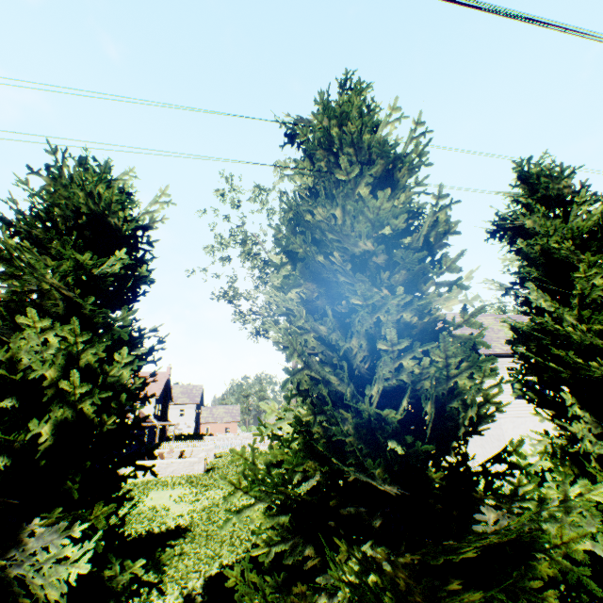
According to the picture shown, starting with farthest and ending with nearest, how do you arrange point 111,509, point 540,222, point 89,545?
point 540,222
point 111,509
point 89,545

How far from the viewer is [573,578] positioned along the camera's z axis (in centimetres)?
313

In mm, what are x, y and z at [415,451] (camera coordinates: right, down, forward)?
(1519, 2011, 4035)

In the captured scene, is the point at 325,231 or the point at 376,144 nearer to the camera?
the point at 325,231

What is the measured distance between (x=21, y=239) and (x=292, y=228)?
452 cm

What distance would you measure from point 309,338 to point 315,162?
12.2 feet

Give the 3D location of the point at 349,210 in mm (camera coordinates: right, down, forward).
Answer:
(984, -1880, 6234)

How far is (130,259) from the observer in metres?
5.60

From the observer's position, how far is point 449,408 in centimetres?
420

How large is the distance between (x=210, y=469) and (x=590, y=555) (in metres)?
19.5

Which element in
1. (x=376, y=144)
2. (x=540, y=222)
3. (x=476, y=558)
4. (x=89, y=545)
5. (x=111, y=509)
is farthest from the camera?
(x=540, y=222)

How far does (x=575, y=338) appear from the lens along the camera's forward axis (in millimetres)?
6293

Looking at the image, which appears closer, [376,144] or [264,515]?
[264,515]

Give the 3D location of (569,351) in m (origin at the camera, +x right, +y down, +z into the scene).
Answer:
(5.23, 0.98, 5.88)

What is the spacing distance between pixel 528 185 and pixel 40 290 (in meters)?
10.5

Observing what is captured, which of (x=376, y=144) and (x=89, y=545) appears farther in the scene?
(x=376, y=144)

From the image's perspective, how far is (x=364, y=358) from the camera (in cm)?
555

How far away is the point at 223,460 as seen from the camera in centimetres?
2417

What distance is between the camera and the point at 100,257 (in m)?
5.29

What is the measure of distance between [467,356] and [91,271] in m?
5.85

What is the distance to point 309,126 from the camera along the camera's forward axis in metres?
7.01

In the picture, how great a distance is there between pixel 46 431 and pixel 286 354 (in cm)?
294

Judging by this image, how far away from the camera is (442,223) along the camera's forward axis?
546 cm
